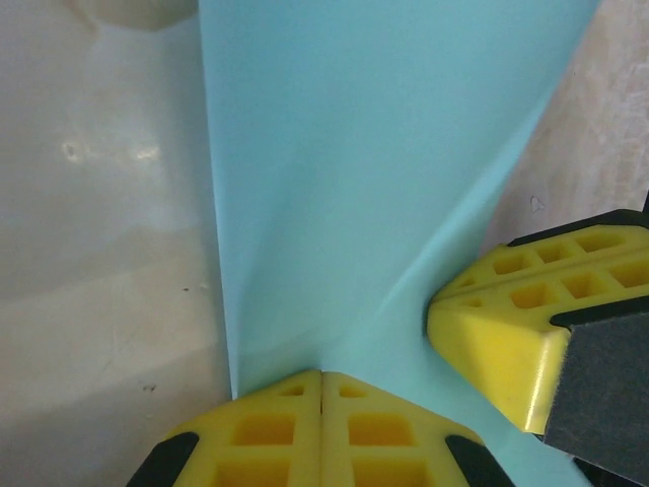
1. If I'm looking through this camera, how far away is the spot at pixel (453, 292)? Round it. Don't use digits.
Twelve centimetres.
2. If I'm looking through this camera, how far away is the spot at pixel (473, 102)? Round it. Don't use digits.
Twelve centimetres.
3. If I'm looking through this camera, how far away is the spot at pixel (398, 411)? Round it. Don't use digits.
Seven centimetres.
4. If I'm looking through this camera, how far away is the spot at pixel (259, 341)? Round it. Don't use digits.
Eight centimetres.
